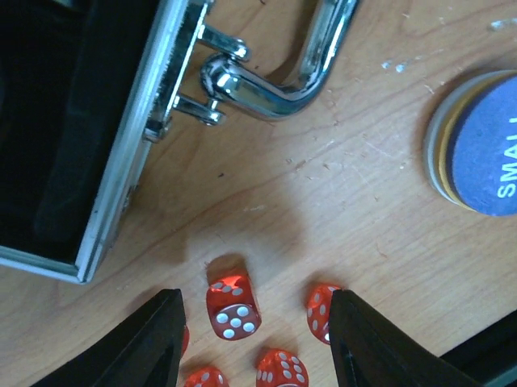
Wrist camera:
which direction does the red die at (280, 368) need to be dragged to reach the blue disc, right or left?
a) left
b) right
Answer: b
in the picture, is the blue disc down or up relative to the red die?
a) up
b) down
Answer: a
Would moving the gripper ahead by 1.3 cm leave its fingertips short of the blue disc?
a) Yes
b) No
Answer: a
